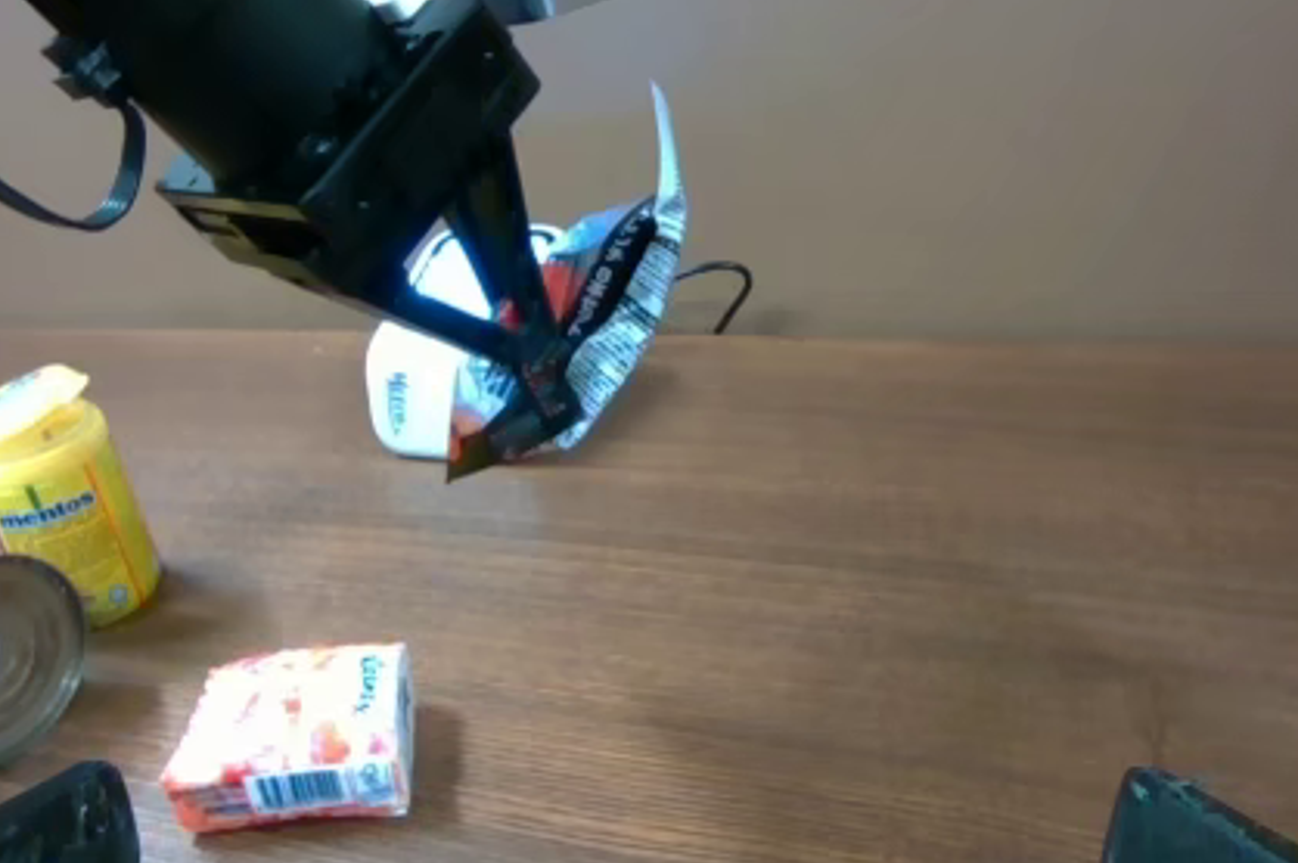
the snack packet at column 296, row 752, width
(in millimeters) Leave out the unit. 73
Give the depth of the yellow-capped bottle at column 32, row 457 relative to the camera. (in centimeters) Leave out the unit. 38.0
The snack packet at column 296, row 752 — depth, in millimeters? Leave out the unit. 309
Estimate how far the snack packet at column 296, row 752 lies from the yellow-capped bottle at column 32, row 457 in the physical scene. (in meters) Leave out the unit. 0.169
